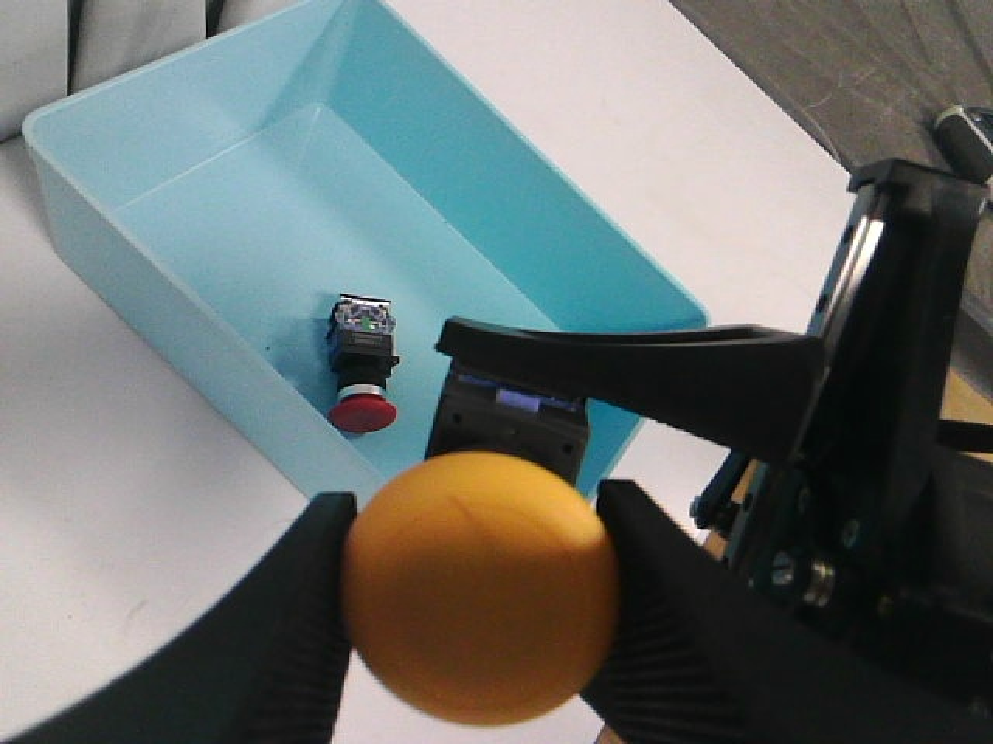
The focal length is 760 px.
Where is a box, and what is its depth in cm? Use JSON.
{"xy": [301, 158], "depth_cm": 52.7}
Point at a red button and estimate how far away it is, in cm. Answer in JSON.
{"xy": [360, 414], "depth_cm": 43.2}
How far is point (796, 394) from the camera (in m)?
0.140
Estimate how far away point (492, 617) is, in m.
0.096
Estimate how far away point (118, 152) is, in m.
0.413
